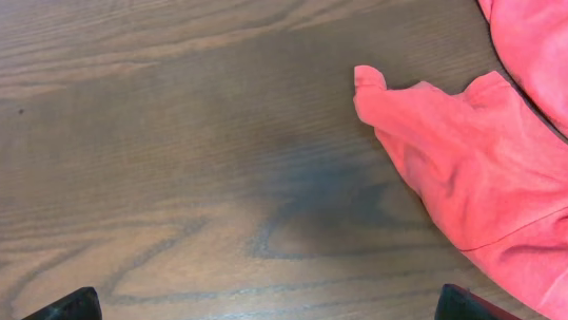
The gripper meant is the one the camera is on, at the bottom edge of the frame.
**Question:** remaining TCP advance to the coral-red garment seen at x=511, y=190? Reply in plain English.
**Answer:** The coral-red garment seen at x=511, y=190 lies ahead of the gripper tips, along the gripper axis, by 0.169 m.

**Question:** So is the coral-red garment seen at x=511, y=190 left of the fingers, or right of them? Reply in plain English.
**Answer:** In the photo, the coral-red garment seen at x=511, y=190 is found to the right of the gripper.

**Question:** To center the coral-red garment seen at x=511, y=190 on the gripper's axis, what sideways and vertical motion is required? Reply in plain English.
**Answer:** The sideways and vertical offset from the gripper's axis to the coral-red garment seen at x=511, y=190 is 0.190 m right and 0.040 m down.

